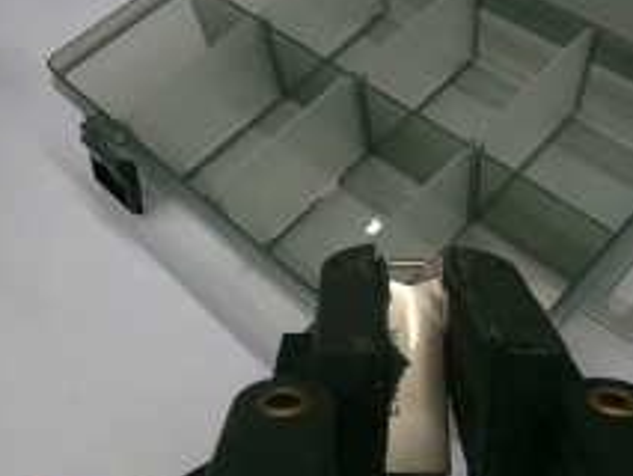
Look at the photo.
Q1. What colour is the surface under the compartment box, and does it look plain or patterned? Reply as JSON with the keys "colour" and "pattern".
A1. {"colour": "white", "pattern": "plain"}

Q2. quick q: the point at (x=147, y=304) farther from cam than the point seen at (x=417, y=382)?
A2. Yes

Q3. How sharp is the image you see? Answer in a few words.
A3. Slightly blurry and low-resolution.

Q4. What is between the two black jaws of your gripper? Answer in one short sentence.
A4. A shiny silver metal piece with dark lettering is between the jaws.

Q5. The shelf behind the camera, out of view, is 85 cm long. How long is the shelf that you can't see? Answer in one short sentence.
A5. The shelf is 85 cm long.

